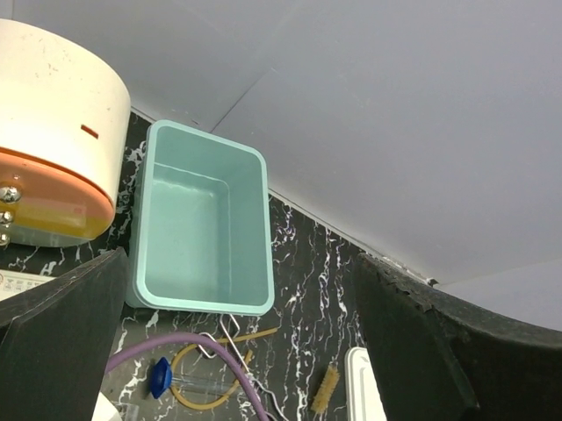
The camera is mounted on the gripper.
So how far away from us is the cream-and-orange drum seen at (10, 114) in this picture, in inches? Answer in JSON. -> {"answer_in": 13.2}
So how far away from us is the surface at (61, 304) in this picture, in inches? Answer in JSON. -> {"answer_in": 3.6}
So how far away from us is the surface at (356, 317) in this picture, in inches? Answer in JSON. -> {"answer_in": 34.6}
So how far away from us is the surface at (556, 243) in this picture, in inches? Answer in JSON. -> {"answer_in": 35.4}
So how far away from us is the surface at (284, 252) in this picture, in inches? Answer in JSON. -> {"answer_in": 32.3}
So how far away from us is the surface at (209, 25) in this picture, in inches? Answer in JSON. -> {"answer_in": 23.5}
